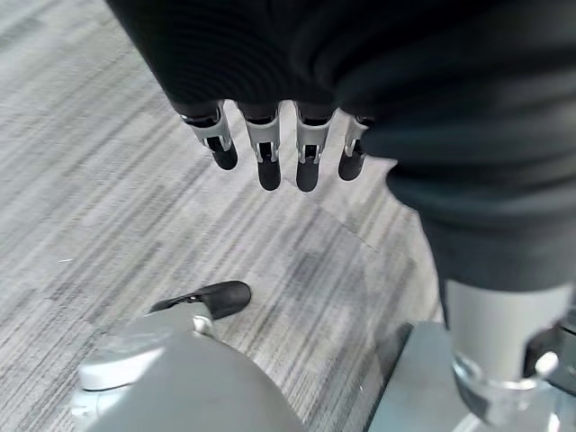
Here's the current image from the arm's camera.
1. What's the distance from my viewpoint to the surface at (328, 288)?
56.4 centimeters
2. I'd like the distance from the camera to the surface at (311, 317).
54.1 centimeters
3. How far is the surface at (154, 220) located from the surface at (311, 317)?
34.0 centimeters
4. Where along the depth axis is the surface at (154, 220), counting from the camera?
48.7 centimeters
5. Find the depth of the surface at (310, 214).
58.9 centimeters
